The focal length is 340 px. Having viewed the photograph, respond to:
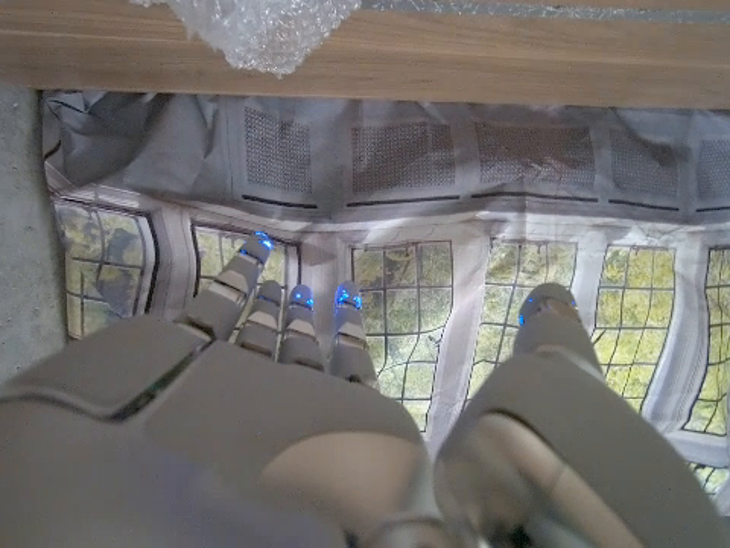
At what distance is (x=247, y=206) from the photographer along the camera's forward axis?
21.88 inches

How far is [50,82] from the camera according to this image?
453mm

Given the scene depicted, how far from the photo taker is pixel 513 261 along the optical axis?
0.58 metres

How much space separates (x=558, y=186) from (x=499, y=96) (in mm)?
168

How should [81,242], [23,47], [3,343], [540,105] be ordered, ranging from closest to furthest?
[23,47], [3,343], [81,242], [540,105]

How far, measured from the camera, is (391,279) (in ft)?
1.85

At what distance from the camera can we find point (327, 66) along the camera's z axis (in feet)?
1.42

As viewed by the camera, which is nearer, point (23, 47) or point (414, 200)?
point (23, 47)

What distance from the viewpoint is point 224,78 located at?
458 millimetres

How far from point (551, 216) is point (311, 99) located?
1.432 ft

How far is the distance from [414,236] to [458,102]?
22.5 cm

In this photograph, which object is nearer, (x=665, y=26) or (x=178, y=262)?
(x=665, y=26)

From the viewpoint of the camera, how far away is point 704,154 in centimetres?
69.9

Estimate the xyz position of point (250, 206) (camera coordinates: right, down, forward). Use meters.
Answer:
(-0.194, -0.105, 0.557)

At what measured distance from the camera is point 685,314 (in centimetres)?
69.0

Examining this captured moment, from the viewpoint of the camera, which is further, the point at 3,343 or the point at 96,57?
the point at 3,343

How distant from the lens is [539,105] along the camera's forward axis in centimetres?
61.0

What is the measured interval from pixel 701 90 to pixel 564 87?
0.22 metres

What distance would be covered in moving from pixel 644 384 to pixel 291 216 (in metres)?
0.74

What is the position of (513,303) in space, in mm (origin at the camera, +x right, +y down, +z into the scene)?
(251, 48, 596)

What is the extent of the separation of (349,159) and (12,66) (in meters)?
0.45

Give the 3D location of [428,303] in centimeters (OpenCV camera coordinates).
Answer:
(10.0, 4.5, 55.3)

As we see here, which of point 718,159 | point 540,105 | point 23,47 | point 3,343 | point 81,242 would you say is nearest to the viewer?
point 23,47
